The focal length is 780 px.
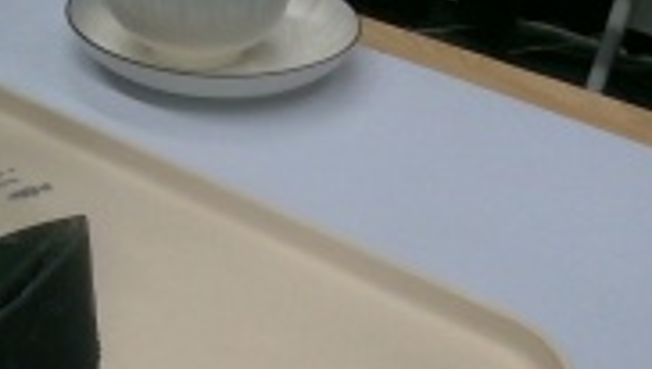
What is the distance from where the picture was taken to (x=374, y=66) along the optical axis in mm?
524

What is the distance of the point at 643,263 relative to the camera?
0.371 meters

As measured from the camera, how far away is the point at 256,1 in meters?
0.433

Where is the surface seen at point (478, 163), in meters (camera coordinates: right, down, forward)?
(0.084, -0.012, 0.433)

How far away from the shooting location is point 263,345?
296mm

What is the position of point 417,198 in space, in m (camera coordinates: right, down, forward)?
(0.046, 0.008, 0.397)

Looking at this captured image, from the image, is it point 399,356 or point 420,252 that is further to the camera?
point 420,252

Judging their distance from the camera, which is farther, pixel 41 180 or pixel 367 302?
pixel 41 180

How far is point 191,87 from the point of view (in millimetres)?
433

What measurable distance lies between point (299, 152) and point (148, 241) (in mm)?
111

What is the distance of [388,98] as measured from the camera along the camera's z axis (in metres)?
0.486

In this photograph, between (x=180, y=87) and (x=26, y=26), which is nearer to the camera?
(x=180, y=87)

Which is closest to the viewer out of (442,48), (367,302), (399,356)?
(399,356)

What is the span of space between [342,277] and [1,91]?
217mm

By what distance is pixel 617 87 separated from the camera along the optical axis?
6.346ft

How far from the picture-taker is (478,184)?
1.358 feet

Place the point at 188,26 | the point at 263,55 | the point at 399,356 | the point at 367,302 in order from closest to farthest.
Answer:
the point at 399,356, the point at 367,302, the point at 188,26, the point at 263,55

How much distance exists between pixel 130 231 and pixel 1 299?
275 mm

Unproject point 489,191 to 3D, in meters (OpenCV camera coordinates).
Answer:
(0.086, 0.004, 0.411)

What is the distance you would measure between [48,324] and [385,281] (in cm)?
25.4

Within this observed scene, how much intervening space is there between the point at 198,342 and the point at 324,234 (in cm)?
7.7

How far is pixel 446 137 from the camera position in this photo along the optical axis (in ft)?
1.482
